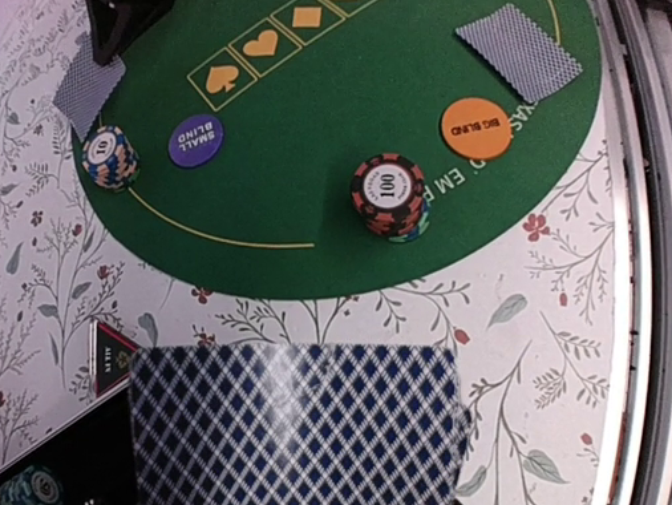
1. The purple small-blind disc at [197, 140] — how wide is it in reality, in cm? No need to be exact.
5
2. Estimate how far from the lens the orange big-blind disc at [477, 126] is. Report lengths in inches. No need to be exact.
11
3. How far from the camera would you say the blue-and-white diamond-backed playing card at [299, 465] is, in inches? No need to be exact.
3
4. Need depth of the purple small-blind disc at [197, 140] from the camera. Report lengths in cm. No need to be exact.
33
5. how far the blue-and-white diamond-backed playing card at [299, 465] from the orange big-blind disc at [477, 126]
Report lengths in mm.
276
